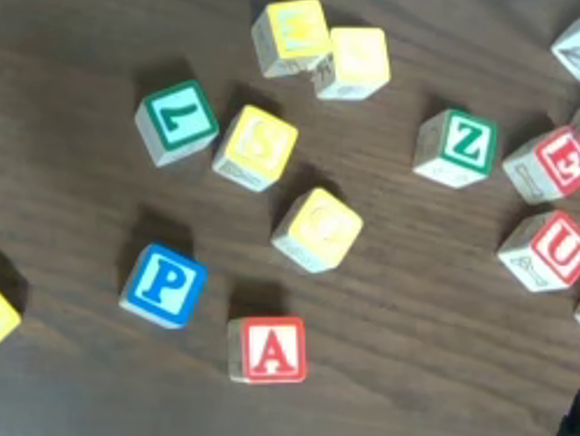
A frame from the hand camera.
(1) which one is more distant the surface at [17, 369] or the surface at [448, 15]
Solution: For the surface at [17, 369] versus the surface at [448, 15], the deeper object is the surface at [448, 15].
(2) Tell me the distance from the camera to the surface at [373, 350]. I need it in centimetres.
Solution: The distance from the camera to the surface at [373, 350] is 40.8 centimeters.
(3) please estimate depth for the surface at [280, 313]
I need it in centimetres.
Solution: The surface at [280, 313] has a depth from the camera of 39.5 centimeters.
(4) If I'm looking through this camera, how far away is the surface at [122, 234], in centimetres?
Solution: The estimated depth of the surface at [122, 234] from the camera is 37.5 centimeters.
(5) please estimate depth for the surface at [308, 78]
I need it in centimetres.
Solution: From the lens, the surface at [308, 78] is about 42.2 centimeters away.
